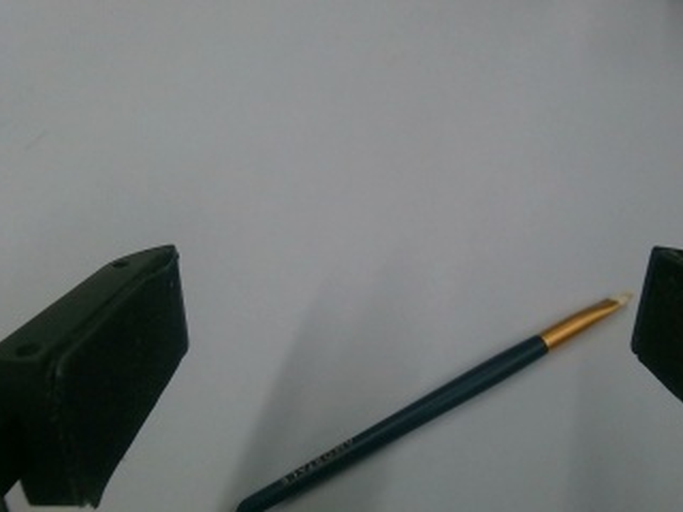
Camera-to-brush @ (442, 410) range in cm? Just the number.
14.4

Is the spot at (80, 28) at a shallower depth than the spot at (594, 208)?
No.

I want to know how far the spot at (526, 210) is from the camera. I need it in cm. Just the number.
18.8

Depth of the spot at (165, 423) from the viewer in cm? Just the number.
14.1

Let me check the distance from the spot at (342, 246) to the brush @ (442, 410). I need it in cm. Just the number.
6.9

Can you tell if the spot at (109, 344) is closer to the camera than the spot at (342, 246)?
Yes.

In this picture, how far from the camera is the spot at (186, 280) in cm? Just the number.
16.6

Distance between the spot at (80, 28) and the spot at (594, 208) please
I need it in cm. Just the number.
25.7

